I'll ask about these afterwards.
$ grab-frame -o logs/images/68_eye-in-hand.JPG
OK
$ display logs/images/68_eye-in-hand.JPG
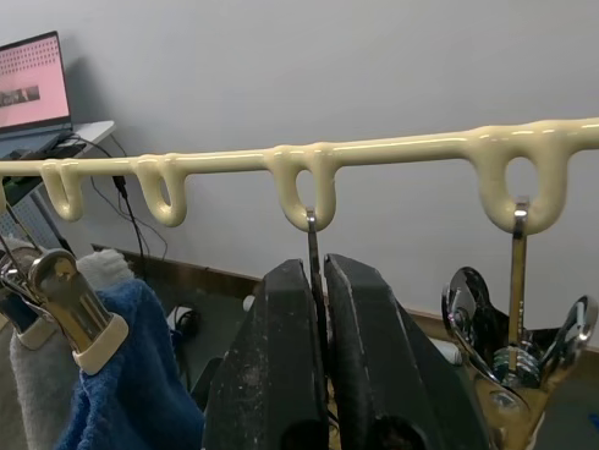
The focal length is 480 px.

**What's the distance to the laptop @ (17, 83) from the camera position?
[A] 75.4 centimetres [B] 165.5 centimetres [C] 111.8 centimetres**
C

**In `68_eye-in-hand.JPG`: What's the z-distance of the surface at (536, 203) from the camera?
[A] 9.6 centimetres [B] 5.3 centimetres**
A

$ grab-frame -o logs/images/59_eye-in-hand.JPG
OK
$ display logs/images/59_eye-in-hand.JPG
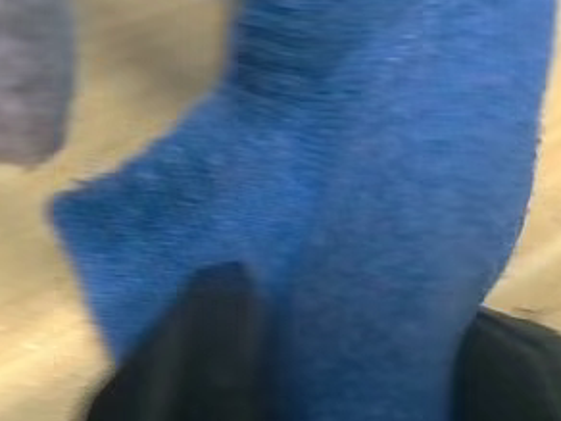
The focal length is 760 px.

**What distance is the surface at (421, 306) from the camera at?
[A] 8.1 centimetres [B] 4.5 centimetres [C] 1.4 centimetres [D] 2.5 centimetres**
A

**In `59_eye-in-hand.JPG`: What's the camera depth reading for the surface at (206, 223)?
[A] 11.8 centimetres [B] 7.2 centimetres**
A

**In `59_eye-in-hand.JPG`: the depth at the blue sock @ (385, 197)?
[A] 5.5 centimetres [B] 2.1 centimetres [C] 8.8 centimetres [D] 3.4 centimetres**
C

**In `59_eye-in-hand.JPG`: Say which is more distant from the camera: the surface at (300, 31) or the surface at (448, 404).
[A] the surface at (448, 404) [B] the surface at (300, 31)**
B

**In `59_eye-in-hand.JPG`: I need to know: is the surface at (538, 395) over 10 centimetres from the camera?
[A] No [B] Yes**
A

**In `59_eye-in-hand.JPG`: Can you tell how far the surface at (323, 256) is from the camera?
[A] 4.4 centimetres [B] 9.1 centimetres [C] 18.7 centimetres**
B

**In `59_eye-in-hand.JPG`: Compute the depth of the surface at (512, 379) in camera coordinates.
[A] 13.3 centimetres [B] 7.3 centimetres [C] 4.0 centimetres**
B

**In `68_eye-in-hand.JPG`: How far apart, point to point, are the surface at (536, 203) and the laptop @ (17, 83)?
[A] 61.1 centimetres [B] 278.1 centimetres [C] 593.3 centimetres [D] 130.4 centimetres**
D

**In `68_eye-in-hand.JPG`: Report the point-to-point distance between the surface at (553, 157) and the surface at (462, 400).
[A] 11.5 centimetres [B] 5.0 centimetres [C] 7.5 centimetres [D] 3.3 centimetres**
B

